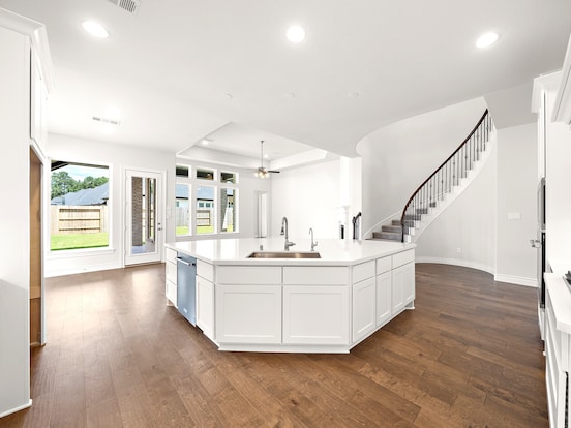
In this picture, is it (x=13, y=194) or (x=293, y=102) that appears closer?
(x=13, y=194)

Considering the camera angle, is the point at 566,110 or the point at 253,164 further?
the point at 253,164

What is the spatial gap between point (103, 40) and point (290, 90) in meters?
1.86

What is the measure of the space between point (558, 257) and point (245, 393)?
8.91ft

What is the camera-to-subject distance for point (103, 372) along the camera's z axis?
7.30 ft

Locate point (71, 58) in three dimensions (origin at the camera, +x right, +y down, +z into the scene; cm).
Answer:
(-214, -157, 270)

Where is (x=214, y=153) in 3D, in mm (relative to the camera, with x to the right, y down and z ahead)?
(-2197, -1906, 8192)

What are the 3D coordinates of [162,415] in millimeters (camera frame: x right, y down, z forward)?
(-799, 1324, 1730)

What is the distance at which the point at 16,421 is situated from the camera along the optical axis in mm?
1748

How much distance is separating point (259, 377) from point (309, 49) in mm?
2907

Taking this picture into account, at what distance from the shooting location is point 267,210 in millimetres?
10289

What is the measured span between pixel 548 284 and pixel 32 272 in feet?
14.2

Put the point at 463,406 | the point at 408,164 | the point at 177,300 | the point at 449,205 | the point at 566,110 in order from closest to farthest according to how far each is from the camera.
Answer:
the point at 566,110 → the point at 463,406 → the point at 177,300 → the point at 449,205 → the point at 408,164

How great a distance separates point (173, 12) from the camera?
2008 mm

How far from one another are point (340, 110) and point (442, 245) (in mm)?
4920

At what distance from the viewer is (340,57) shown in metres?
2.48

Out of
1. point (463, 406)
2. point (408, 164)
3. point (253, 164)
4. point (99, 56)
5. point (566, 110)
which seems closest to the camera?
point (566, 110)

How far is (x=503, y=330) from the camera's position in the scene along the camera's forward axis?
9.01 ft

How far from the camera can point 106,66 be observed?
279 centimetres

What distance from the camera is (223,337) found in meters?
2.45

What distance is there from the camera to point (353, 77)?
9.27 ft

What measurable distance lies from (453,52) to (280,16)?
5.42ft
